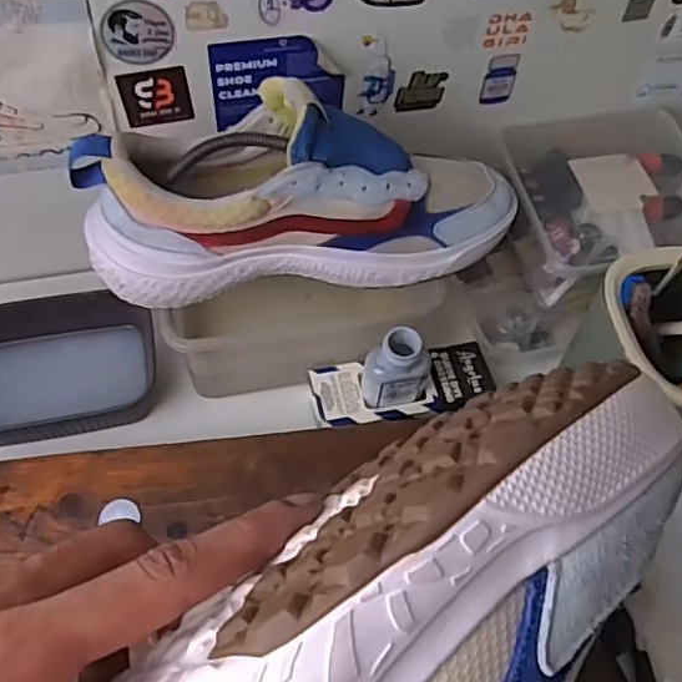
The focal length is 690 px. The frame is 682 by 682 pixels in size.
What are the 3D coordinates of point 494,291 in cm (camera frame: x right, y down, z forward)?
(13.4, -4.5, 61.0)

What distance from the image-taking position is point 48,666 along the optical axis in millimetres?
165

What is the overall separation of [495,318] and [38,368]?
39.3cm

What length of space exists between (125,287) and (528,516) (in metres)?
0.365

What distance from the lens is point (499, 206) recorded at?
1.625 feet

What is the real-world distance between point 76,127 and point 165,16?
110 mm

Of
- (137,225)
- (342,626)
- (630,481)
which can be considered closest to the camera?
(342,626)

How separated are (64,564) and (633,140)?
1.870ft

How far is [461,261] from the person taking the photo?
499mm

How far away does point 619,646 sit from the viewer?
1.580 ft

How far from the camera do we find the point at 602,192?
56.2 cm

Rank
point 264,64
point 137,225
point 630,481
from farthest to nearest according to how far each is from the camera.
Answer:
point 264,64 → point 137,225 → point 630,481

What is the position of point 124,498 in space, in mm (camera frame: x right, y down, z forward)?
(-150, 107, 478)

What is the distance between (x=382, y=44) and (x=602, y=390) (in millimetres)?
406

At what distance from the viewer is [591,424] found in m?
0.159

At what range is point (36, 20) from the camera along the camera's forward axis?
422mm

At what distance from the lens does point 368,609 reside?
0.141 meters

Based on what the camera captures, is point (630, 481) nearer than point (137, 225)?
Yes

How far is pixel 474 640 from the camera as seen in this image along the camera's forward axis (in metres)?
0.151

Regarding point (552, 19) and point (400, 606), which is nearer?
point (400, 606)

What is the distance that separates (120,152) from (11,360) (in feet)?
0.820

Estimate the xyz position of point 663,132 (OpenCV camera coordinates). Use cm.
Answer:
(27.7, -18.0, 59.7)
